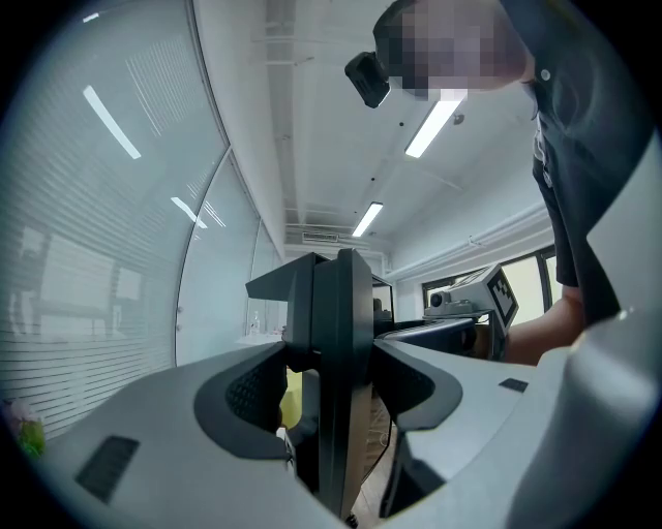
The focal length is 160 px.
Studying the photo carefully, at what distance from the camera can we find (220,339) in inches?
39.04

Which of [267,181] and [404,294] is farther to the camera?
[404,294]

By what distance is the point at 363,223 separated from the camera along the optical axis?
9.158 feet

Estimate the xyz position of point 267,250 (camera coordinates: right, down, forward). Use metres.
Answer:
(-0.987, -0.235, 2.296)

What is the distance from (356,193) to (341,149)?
0.976 m

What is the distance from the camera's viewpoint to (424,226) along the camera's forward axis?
2864mm

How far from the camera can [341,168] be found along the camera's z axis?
228.2cm

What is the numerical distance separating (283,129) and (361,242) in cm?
294.3

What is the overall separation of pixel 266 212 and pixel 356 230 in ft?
5.760

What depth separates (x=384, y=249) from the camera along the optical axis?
4044 mm

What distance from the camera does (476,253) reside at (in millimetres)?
2019

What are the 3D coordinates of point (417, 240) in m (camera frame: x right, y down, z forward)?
(1.833, -0.549, 3.078)

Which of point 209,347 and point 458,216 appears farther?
point 458,216

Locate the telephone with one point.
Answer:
[336, 340]

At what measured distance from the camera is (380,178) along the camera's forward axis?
7.719ft

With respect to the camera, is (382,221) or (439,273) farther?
(382,221)

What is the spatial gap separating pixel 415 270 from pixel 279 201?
10.154ft

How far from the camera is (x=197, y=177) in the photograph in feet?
2.154
